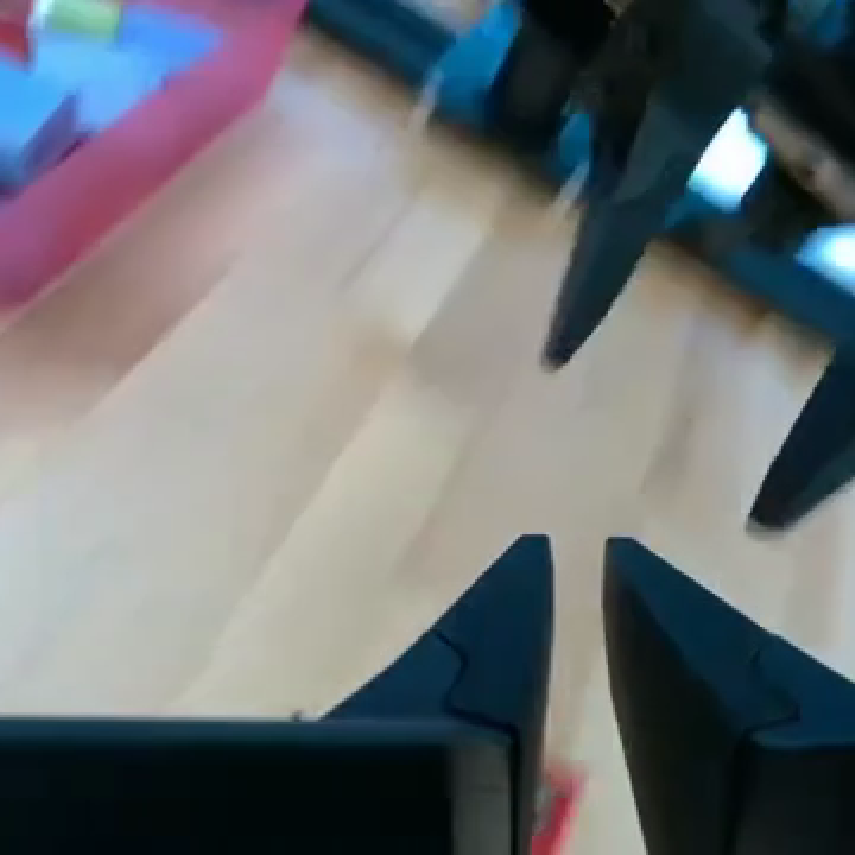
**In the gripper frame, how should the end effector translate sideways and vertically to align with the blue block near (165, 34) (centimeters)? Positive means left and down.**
(18.2, -11.5)

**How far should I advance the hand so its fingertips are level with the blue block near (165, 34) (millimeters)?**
337

